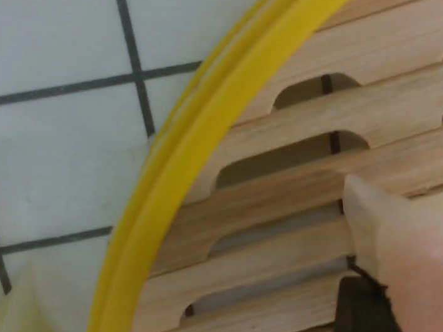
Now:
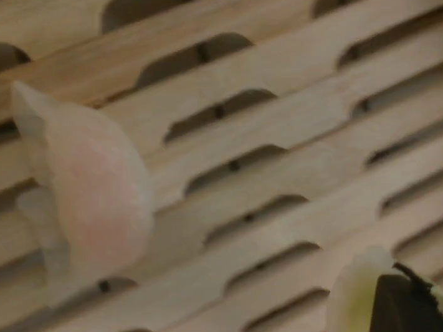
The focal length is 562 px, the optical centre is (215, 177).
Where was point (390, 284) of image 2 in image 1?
on the gripper
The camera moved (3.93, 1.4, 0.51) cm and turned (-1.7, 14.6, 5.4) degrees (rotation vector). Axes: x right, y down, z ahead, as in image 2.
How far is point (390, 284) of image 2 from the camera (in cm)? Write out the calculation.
Same point in image 1: it moves with the camera, so can't triangulate
Estimated depth ≈ 11.0 cm
